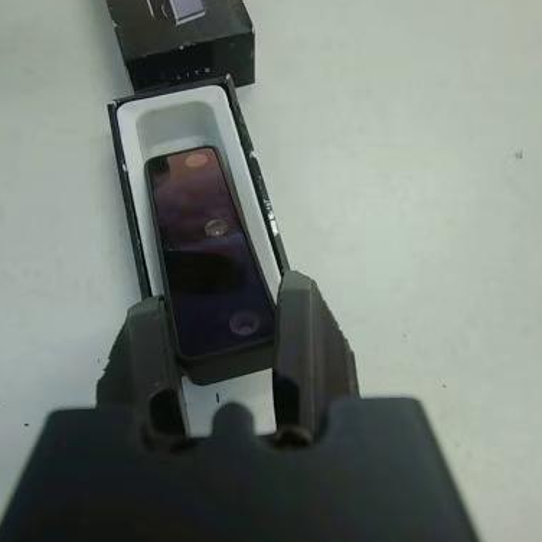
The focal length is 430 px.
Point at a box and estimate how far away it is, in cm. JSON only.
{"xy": [185, 29], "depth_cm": 16.7}
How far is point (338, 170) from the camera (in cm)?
17.4
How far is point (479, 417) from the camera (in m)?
0.143
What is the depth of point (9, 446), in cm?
14.1
